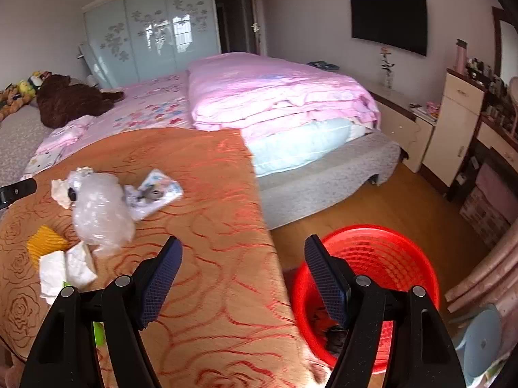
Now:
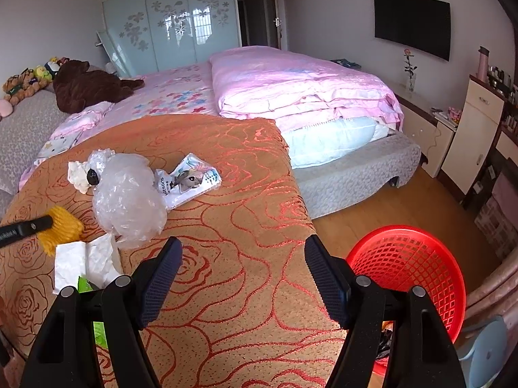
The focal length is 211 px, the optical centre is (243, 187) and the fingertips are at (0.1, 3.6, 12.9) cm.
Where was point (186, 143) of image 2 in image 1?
[156, 158]
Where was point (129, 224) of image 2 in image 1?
[102, 235]
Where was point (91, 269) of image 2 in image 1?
[70, 273]
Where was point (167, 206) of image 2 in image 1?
[135, 218]
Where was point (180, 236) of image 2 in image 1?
[147, 243]
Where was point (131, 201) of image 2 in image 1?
[102, 215]
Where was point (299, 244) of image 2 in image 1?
[251, 247]
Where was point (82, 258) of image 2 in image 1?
[62, 265]
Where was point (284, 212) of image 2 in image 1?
[238, 219]
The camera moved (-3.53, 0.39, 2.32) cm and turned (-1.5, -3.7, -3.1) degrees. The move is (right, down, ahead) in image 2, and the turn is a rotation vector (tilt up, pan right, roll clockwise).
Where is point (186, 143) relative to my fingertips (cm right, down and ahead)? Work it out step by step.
Same point in image 1: (156, 158)
Lens distortion: too large to triangulate
Depth by eye ~ 34.2 cm
Right of the camera ~ -9.7 cm
Down from the camera ~ -7.4 cm
Offset = (right, down, depth) - fingertips = (-9.7, -7.4, 34.2) - (0.1, 3.6, 12.9) = (-9.8, -11.0, 21.3) cm
Between the fingers? no
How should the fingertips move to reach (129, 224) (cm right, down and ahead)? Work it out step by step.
Same point in image 1: (102, 235)
Lens distortion: too large to triangulate
Depth by eye ~ 16.5 cm
Right of the camera ~ -10.1 cm
Down from the camera ~ 3.3 cm
Offset = (right, down, depth) - fingertips = (-10.1, 3.3, 16.5) - (0.1, 3.6, 12.9) = (-10.2, -0.3, 3.6) cm
Between the fingers? no
